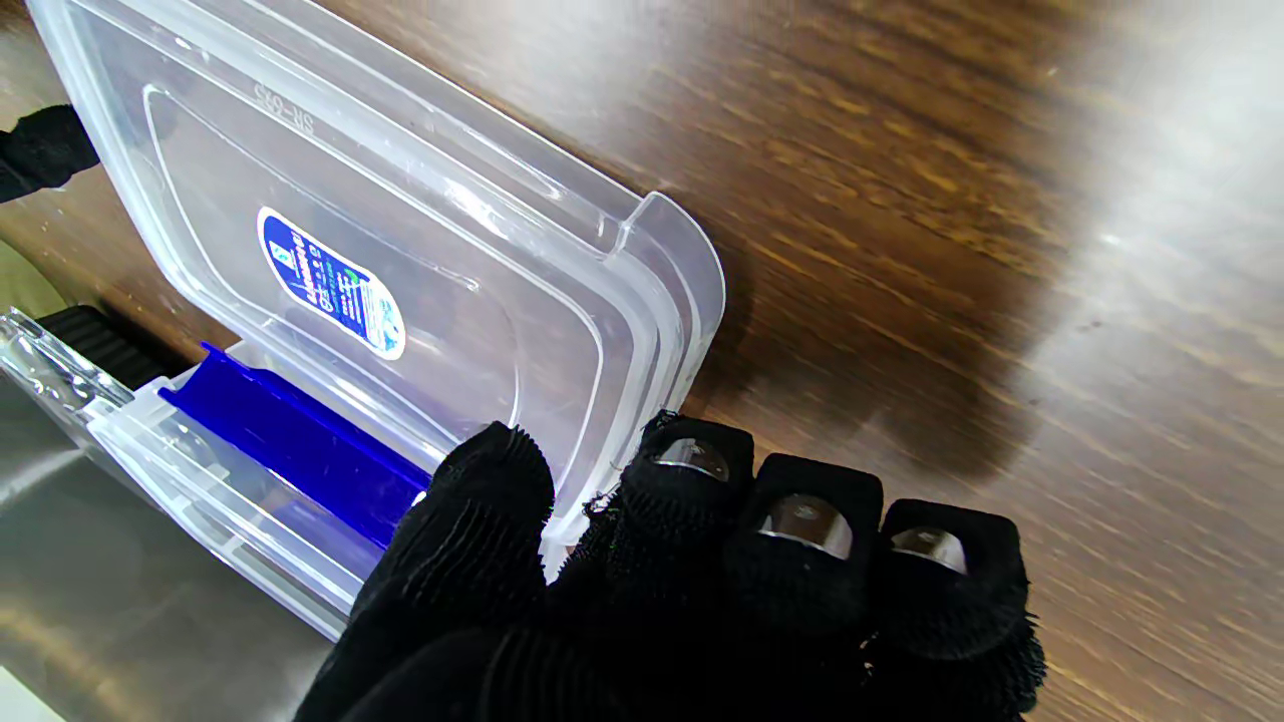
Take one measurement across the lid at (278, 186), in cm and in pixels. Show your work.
Actual span ≈ 19.8 cm
Endpoints: (55, 64), (676, 404)
Span in the image = √((676 - 55)² + (404 - 64)²) = 708 px
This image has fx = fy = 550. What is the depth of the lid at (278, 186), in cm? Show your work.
Distance = focal length · actual span / span in the image = 550 · 19.8 / 708 = 15.4 cm
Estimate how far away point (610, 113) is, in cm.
10.0
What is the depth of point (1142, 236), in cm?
7.4
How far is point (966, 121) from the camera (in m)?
0.076
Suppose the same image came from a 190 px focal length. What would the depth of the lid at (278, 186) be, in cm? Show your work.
Distance = focal length · actual span / span in the image = 190 · 19.8 / 708 = 5.3 cm
